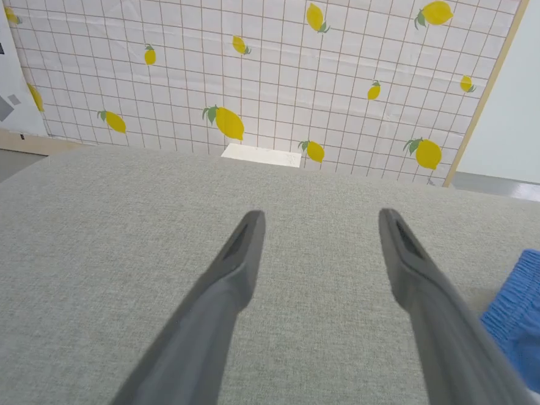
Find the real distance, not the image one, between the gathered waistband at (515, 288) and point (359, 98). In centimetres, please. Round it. ~67 centimeters
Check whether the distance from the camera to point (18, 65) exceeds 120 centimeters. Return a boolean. false
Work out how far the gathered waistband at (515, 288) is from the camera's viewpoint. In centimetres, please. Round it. ~19 centimeters
